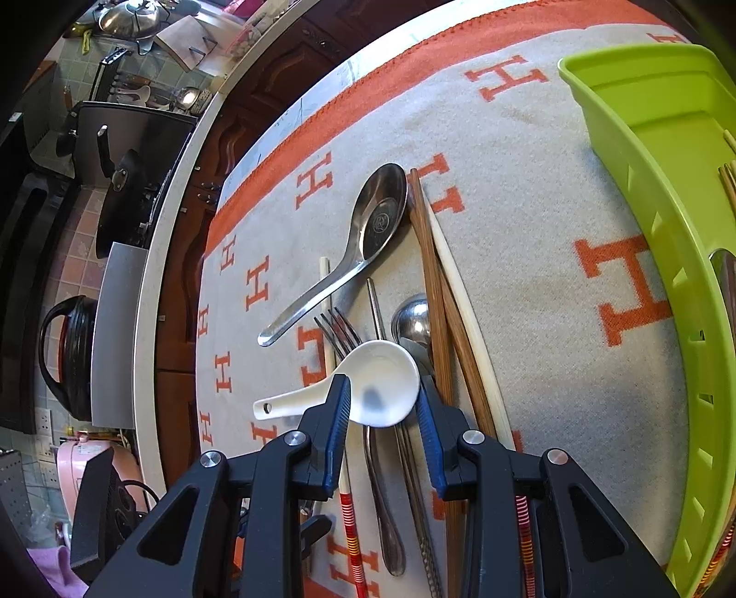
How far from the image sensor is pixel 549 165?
0.337ft

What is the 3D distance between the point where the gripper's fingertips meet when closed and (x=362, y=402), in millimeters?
11

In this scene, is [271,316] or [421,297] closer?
[421,297]

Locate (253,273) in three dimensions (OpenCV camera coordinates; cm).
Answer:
(-12.7, -4.3, 25.8)

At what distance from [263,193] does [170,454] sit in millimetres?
444

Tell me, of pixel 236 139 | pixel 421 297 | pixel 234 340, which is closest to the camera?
pixel 421 297

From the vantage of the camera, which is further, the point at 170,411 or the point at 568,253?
the point at 170,411

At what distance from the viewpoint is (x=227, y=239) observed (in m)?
0.33

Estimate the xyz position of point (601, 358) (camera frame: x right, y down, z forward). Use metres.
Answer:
(0.084, 0.016, 0.083)

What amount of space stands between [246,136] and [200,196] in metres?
0.30

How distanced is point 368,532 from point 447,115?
262 millimetres

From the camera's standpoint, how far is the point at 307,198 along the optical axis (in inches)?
8.60

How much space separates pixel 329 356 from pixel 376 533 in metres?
0.11

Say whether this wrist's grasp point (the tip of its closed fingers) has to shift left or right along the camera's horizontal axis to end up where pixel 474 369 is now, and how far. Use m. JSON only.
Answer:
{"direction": "right", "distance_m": 0.038}

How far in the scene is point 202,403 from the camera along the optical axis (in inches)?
12.61

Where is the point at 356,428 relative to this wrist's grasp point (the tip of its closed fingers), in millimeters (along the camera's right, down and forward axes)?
(-15, 26, 21)

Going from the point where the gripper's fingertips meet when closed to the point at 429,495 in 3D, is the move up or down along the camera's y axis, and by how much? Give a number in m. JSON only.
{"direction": "down", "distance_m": 0.050}

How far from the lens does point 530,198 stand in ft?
0.35

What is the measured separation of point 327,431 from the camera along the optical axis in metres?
0.08

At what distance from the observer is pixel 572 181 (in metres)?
0.10

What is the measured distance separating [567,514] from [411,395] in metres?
0.08

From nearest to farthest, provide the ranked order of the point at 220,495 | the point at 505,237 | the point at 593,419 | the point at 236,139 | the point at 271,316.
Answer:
the point at 220,495 → the point at 593,419 → the point at 505,237 → the point at 271,316 → the point at 236,139

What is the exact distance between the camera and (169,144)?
23.30 inches

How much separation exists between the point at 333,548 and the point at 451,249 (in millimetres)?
206

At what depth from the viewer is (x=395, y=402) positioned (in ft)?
0.39

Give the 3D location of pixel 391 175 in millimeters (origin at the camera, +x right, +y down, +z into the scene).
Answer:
(6, -78, 142)

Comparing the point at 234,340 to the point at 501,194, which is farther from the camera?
the point at 234,340
